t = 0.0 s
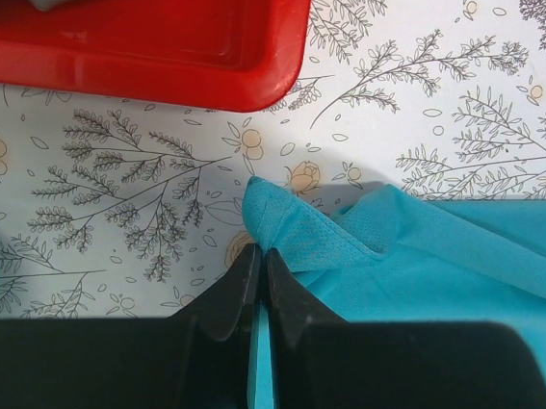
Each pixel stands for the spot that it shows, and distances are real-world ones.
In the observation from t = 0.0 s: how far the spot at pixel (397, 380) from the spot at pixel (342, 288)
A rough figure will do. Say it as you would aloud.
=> Twenty-one centimetres.
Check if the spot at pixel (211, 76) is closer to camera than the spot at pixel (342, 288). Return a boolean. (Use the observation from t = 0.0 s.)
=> True
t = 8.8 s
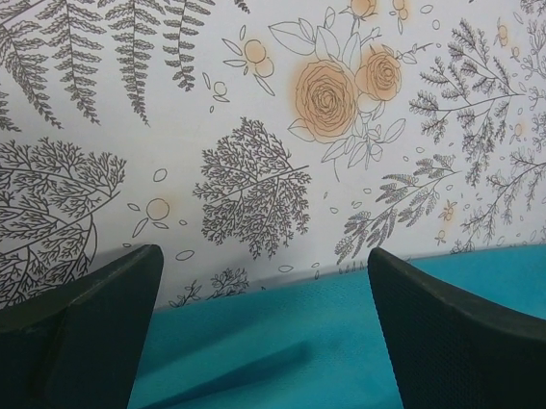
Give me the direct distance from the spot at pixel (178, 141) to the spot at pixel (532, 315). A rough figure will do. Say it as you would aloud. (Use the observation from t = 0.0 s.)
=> Twenty-five centimetres.
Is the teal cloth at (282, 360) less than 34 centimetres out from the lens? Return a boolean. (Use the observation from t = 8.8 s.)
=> True
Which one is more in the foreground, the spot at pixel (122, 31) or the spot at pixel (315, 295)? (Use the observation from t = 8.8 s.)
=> The spot at pixel (122, 31).
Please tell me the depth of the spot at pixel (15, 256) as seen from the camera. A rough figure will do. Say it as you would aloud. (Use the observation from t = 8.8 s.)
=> Thirteen centimetres.
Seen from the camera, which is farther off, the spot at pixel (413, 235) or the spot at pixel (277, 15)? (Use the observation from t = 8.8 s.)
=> The spot at pixel (413, 235).
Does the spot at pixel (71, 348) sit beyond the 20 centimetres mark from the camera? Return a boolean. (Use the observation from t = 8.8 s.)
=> False
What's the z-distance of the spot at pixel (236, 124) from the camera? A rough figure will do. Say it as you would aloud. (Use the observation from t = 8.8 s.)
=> Seventeen centimetres.
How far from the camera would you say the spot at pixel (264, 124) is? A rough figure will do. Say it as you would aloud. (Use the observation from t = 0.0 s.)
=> Twenty-one centimetres.
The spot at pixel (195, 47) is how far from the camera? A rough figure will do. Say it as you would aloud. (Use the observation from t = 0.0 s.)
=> Nineteen centimetres.
